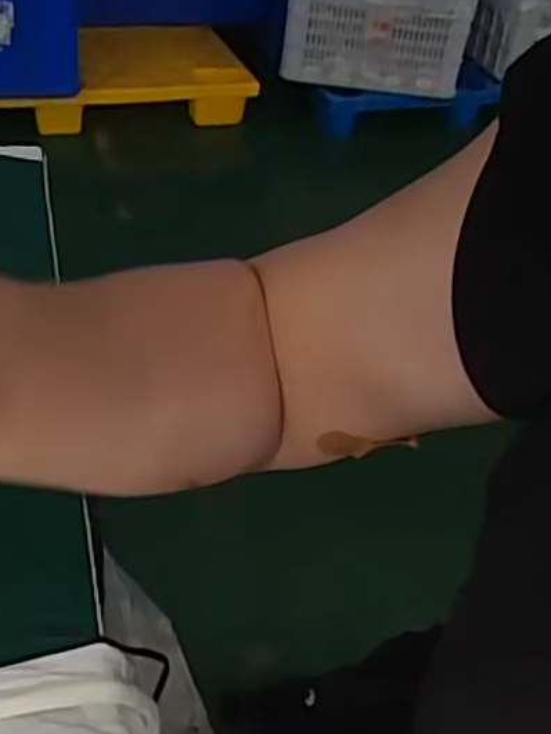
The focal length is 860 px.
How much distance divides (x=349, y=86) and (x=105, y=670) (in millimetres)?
2263

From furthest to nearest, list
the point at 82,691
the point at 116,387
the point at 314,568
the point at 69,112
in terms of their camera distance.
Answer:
the point at 69,112, the point at 314,568, the point at 82,691, the point at 116,387

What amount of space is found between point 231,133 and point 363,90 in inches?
15.16

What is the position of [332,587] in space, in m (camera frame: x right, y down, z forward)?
(0.083, 0.323, 1.248)

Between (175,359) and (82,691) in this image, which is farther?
(82,691)

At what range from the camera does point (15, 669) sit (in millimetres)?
361

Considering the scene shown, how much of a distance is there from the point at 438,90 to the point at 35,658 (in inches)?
90.16

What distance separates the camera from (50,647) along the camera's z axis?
0.374 metres

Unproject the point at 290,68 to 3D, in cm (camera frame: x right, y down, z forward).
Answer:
(3.7, -81.0, 236.5)

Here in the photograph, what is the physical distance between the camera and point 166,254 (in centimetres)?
222.6

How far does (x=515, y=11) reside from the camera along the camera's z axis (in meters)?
2.433

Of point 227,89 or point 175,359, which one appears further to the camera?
point 227,89

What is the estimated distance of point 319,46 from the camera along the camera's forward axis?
2.358m

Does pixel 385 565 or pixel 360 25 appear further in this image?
pixel 360 25

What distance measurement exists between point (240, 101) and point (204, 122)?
0.409 feet

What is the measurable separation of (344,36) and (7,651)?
225.9 cm

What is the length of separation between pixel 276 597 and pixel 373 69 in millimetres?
1649

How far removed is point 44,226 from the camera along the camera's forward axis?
2.565 feet

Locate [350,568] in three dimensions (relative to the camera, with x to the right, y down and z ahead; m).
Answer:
(0.109, 0.295, 1.253)

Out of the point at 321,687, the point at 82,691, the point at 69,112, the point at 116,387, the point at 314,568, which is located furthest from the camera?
the point at 69,112

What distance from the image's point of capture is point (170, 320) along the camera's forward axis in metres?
0.295

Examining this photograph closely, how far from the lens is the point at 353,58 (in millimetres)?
2384

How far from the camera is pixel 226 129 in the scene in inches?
93.02
